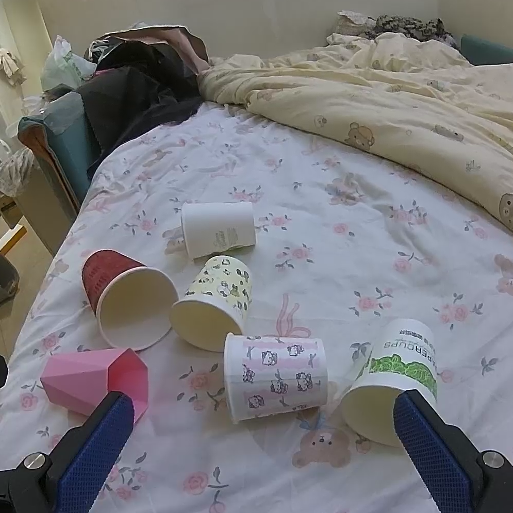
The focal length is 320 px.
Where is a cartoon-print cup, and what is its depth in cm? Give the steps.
Location: (271, 375)
Edge pixels: (225, 379), (327, 371)
Size in the image = √((327 − 225)² + (379 − 371)²) = 102 px
Real size ≈ 7.1 cm
Depth = focal length × real size ÷ size in the image = 320 × 7.1 ÷ 102 = 22.3 cm
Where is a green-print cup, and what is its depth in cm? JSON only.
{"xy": [400, 364], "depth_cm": 19.7}
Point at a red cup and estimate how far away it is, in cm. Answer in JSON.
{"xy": [105, 264], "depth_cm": 29.9}
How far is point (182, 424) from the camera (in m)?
0.26
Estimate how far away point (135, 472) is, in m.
0.22
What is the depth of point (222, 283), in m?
0.28
